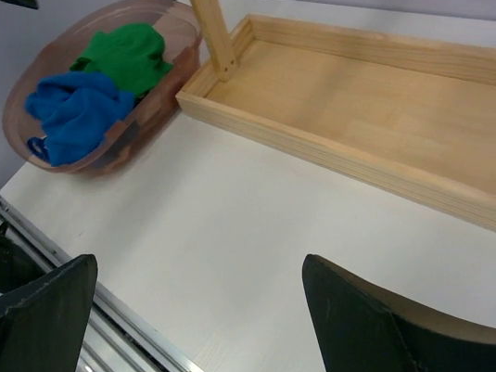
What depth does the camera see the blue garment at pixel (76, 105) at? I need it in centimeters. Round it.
around 59 centimeters
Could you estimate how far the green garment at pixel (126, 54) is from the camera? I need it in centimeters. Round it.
around 64 centimeters
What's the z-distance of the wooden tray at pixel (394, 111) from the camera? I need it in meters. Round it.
around 0.55 meters
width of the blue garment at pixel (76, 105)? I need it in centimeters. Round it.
around 20 centimeters
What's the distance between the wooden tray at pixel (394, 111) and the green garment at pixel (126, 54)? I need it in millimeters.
around 458 millimeters
